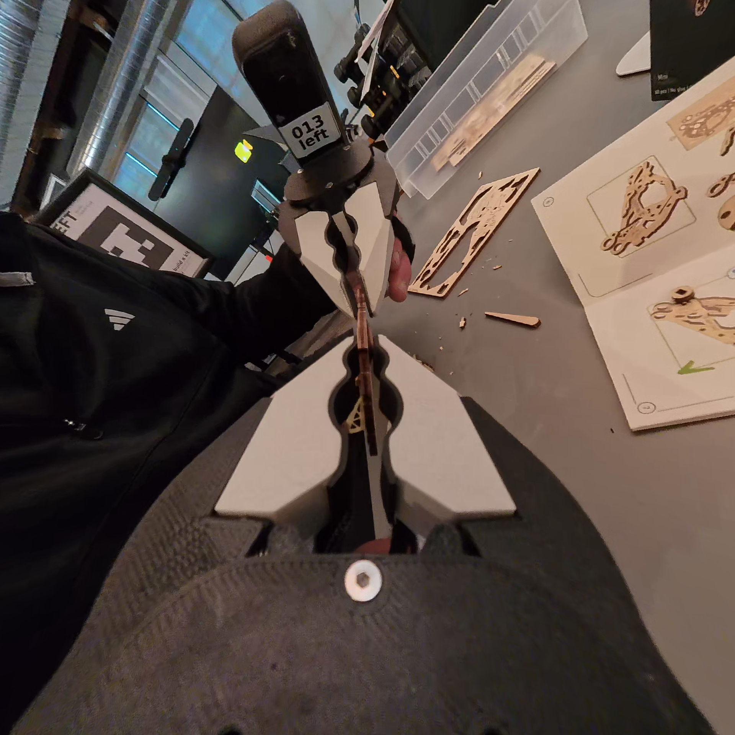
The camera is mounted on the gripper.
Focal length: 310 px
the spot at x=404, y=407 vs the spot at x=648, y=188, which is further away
the spot at x=648, y=188
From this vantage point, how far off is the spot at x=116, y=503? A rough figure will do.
22 centimetres
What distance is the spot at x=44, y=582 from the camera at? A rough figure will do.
18 centimetres
